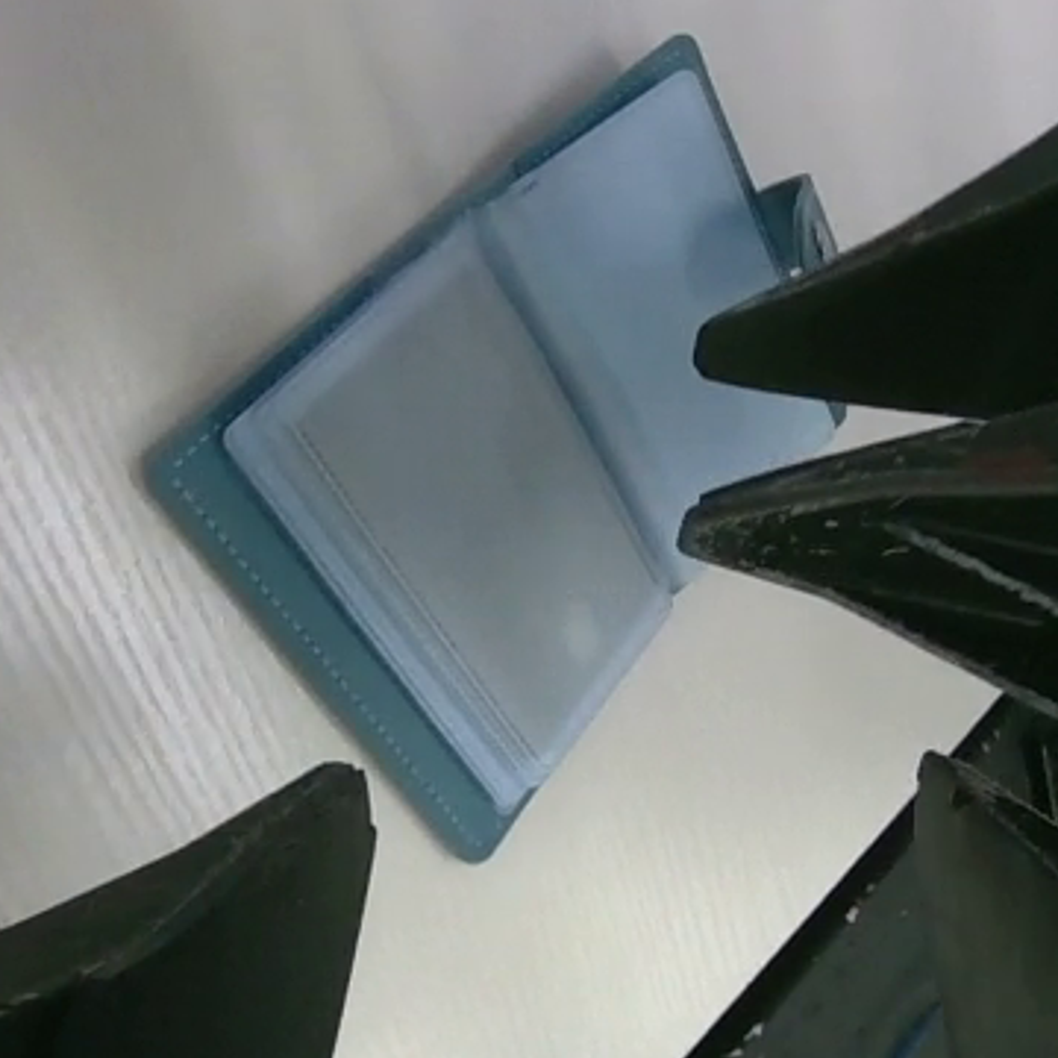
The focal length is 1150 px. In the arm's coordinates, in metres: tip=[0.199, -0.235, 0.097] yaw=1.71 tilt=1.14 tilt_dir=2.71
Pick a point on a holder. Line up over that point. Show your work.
Holder: at (451, 477)
Going straight down, the gripper lands at: (287, 751)
Error right in the picture ≈ 0.027 m
Error up in the picture ≈ 0.051 m
Picture right, in the arm's axes = (cos(yaw), sin(yaw)) = (cos(1.71), sin(1.71)) = (-0.139, 0.990)
Picture up, in the arm's axes = (-sin(yaw), cos(yaw)) = (-0.990, -0.139)
Move = error right × picture right + error up × picture up = 0.027 × (-0.139, 0.990) + 0.051 × (-0.990, -0.139) = (-0.054, 0.020) m
New position = tip + move = (0.199, -0.235) + (-0.054, 0.020) = (0.145, -0.215) m
Length of the move = √((-0.054)² + 0.020²) = 0.058 m
Already lined up (within 0.02 m)? 0.058 ≥ 0.02, so no
